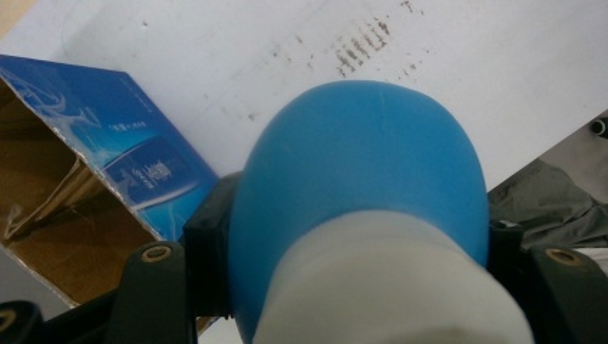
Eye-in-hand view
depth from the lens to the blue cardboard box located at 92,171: 21 cm
